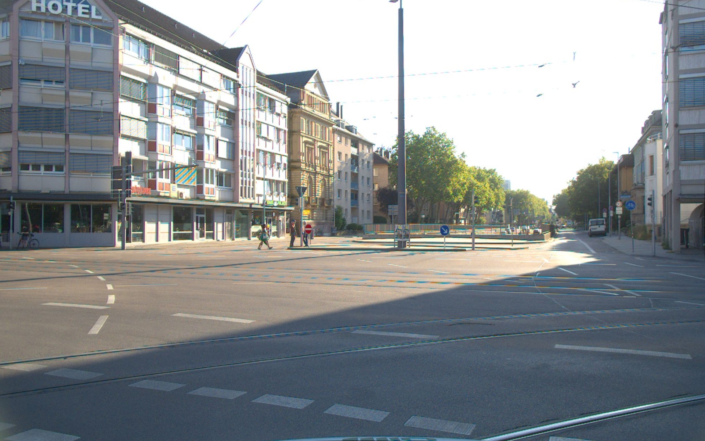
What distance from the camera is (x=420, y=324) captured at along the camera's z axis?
9.10m

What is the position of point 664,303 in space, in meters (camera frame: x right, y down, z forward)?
(5.95, 1.61, 11.53)

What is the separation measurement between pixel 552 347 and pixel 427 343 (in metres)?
1.54

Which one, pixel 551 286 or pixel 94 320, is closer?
pixel 94 320

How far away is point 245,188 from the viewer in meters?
64.5

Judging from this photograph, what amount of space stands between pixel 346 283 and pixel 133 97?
39449 millimetres

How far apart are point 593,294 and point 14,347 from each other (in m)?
11.1

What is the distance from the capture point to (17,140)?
42059 millimetres

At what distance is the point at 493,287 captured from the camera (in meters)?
14.5

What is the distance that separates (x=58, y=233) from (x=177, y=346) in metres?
41.4

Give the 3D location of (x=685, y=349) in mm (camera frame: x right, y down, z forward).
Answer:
(4001, 1542, 7254)

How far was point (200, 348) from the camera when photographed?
24.3 feet

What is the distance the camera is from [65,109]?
142ft

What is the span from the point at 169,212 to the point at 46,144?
1141 cm

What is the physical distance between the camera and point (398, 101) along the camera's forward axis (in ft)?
111

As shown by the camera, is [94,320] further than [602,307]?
No

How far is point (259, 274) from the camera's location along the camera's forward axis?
18.6 meters

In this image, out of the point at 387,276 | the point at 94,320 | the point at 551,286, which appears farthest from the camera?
the point at 387,276

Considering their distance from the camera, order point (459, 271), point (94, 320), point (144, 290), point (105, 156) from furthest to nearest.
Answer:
point (105, 156)
point (459, 271)
point (144, 290)
point (94, 320)

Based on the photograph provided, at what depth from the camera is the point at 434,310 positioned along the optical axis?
1068 cm

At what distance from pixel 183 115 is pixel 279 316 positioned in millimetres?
47085

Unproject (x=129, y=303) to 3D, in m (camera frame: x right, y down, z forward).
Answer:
(-4.32, 1.56, 11.17)

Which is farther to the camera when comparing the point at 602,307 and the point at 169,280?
the point at 169,280
